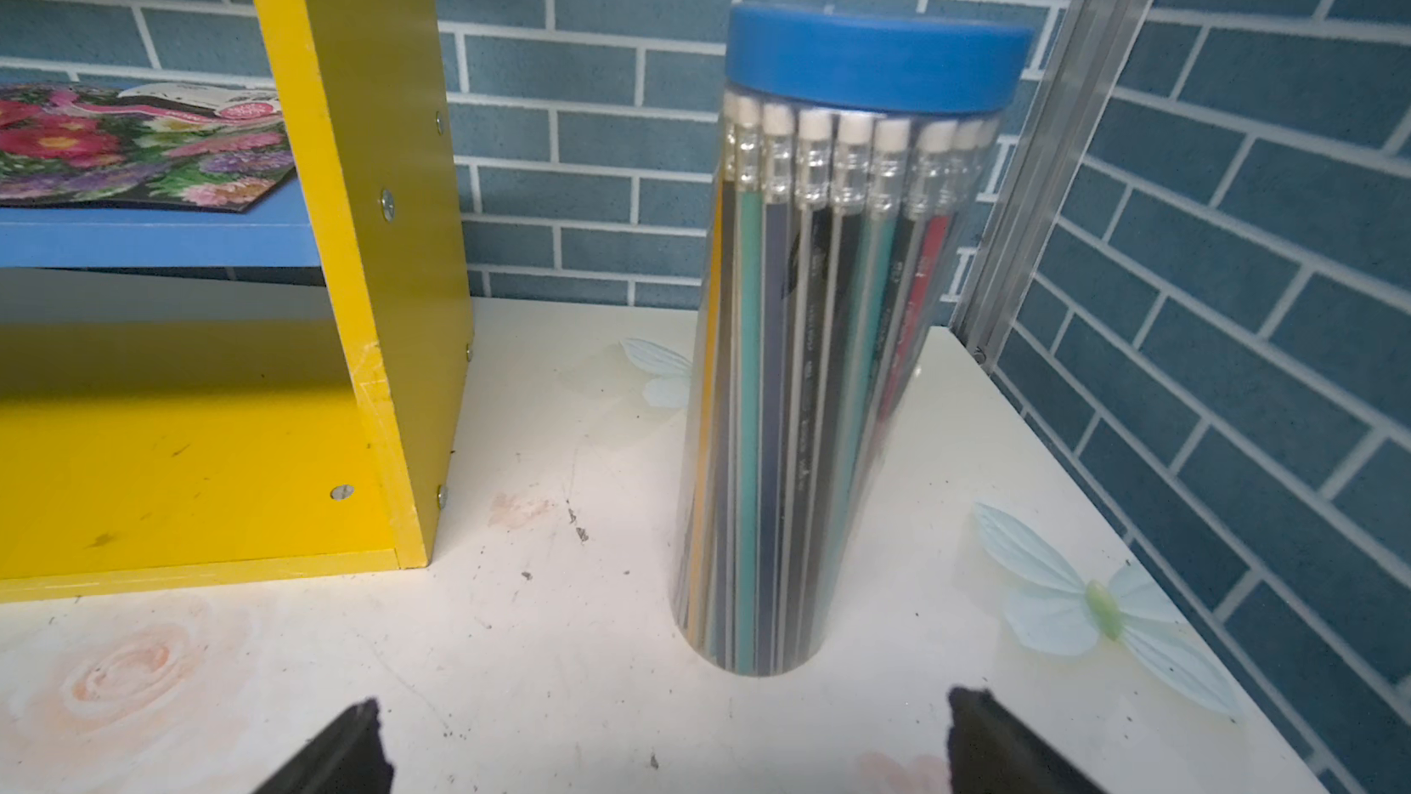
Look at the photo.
Quick one: depth of the blue lid? (Unit: centimeters) 11
Estimate the actual length of the blue lid. (Unit: centimeters) 6
